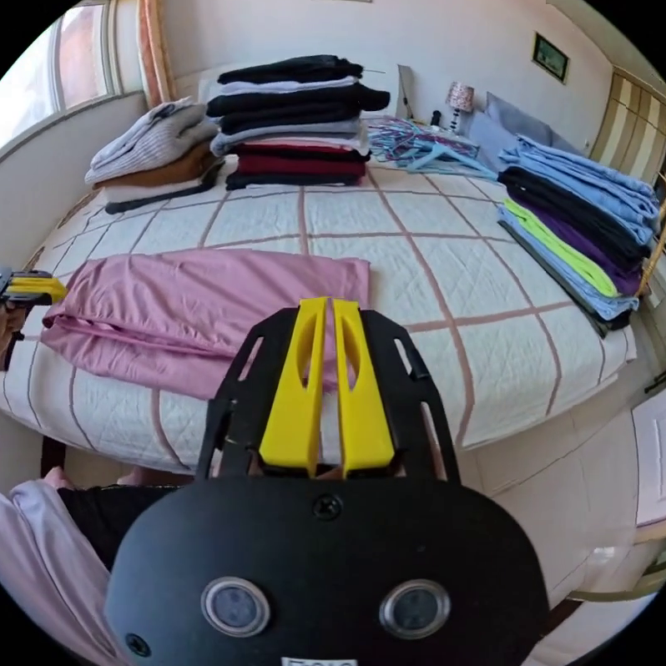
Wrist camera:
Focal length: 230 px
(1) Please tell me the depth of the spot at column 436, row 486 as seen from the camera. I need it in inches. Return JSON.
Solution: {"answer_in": 1.9}
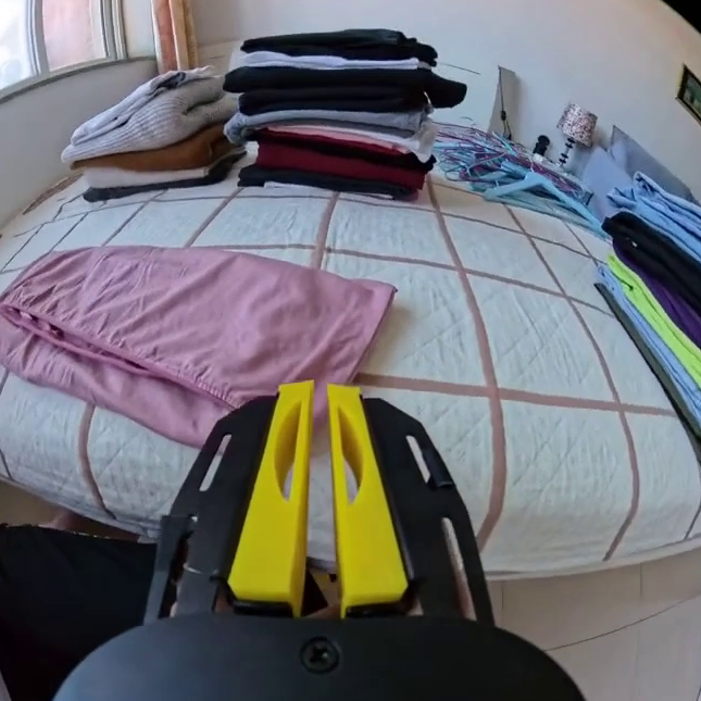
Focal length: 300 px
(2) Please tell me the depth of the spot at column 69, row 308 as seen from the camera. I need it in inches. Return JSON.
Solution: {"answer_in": 10.9}
